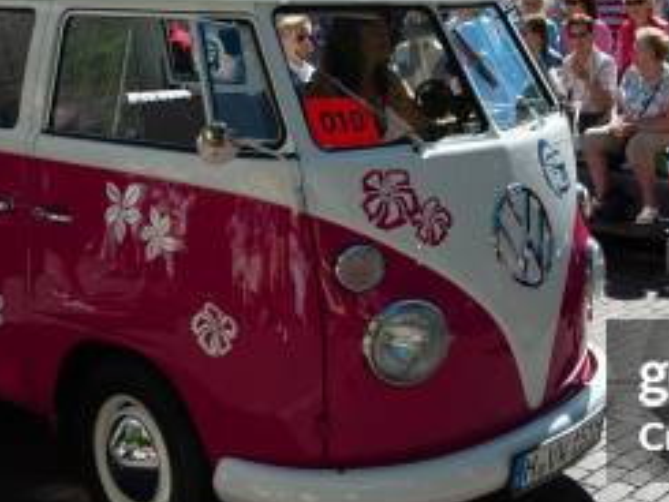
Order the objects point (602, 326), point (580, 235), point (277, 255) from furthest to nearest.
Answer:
point (602, 326)
point (580, 235)
point (277, 255)

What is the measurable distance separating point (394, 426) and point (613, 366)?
346 centimetres

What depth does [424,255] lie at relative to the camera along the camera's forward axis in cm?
526

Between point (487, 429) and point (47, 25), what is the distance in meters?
2.39

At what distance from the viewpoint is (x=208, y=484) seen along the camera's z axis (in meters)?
5.51

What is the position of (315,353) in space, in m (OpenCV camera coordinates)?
(-0.06, 0.35, 5.10)

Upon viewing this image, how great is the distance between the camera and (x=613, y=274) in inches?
424

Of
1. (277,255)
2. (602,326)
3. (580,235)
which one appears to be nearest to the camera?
(277,255)

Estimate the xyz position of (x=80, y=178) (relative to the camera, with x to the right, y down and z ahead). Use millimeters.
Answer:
(-978, -282, 5775)

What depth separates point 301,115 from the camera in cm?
528

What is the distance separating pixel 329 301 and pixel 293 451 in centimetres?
55

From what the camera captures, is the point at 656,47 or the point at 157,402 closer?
the point at 157,402

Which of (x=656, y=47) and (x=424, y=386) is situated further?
(x=656, y=47)

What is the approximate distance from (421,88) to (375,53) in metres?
0.23

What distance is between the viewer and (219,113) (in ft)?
17.6

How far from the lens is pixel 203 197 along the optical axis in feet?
17.5

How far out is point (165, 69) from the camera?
218 inches

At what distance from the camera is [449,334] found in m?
5.29

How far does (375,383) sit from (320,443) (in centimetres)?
28

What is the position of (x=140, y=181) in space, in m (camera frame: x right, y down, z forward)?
(-0.72, -0.26, 5.55)

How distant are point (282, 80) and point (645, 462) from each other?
2771mm

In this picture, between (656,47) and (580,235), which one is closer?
(580,235)

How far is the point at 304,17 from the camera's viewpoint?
5.47m
